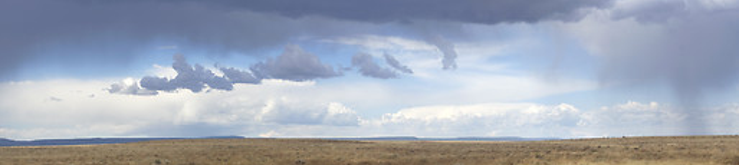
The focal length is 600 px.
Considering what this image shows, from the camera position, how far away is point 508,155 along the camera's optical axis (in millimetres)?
38447

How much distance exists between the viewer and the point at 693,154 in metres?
35.5

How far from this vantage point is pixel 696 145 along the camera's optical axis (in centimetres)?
5061

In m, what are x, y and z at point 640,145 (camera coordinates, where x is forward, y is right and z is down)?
(56.42, 25.57, 5.97)

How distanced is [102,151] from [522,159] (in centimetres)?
3471

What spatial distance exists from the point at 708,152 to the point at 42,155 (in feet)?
145

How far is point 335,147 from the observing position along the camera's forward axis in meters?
60.6

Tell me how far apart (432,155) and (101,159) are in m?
20.3

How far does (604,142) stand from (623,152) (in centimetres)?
3482

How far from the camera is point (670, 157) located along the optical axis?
3309cm

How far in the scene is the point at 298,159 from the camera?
109 ft

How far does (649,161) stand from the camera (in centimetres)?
2881

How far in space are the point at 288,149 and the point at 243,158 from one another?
15497mm

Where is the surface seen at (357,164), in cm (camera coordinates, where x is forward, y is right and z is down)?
(2886, -59, 395)

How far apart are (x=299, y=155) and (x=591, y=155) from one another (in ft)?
61.0

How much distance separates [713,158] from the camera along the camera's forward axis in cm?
2972

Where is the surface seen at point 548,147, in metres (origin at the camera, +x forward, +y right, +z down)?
(57.39, 17.16, 6.21)

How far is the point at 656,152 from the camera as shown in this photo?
129 feet
